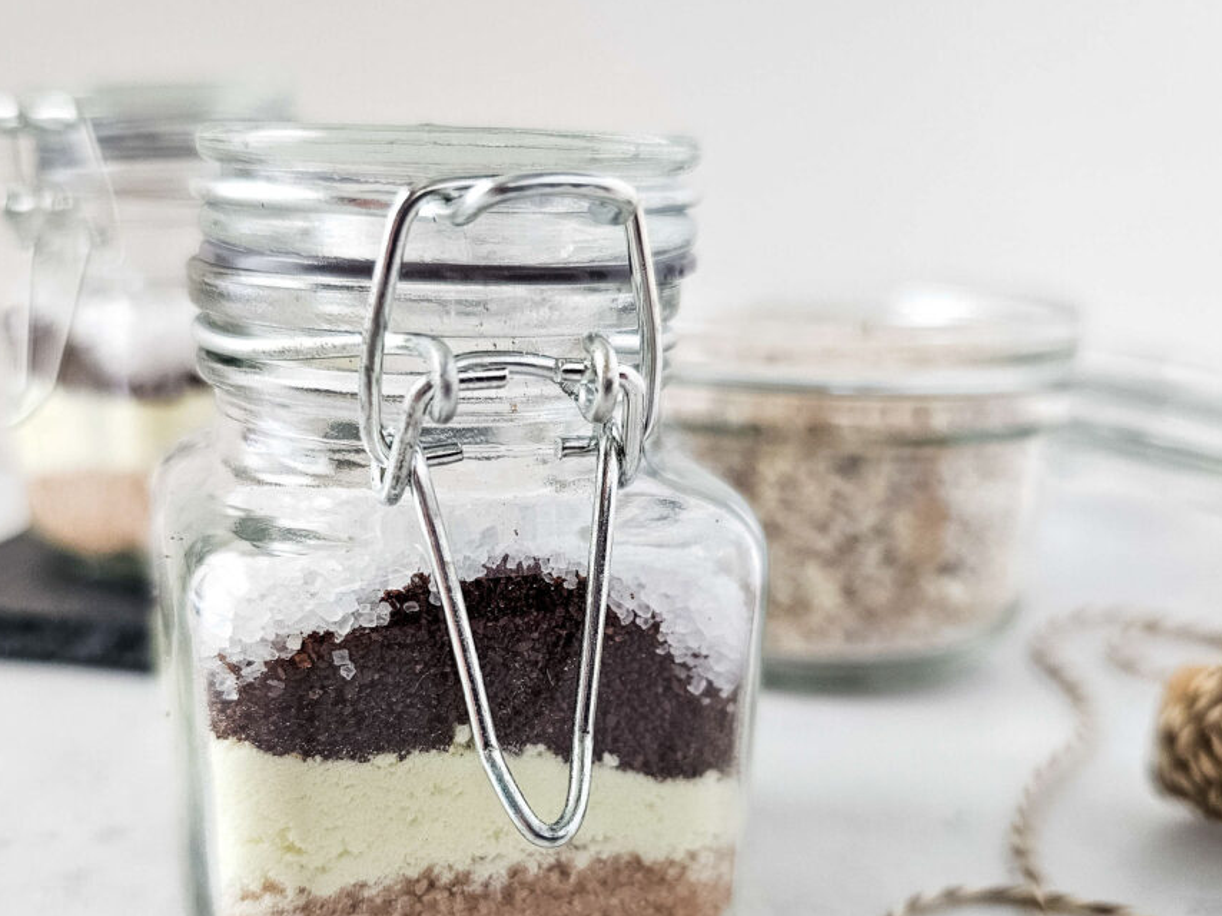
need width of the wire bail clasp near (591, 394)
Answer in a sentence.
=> A grasp on the wire bail clasp near (591, 394) requires a jaw opening of about 2.6 centimeters.
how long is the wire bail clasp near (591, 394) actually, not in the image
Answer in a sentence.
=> Based on the photo, the length of the wire bail clasp near (591, 394) is estimated at 6.1 centimeters.
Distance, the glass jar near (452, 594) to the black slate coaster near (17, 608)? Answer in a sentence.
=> Taking depth into account, the glass jar near (452, 594) and the black slate coaster near (17, 608) are 14.4 centimeters apart.
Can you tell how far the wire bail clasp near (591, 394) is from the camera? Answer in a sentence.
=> Measured from the camera, the wire bail clasp near (591, 394) is 19.1 centimeters away.
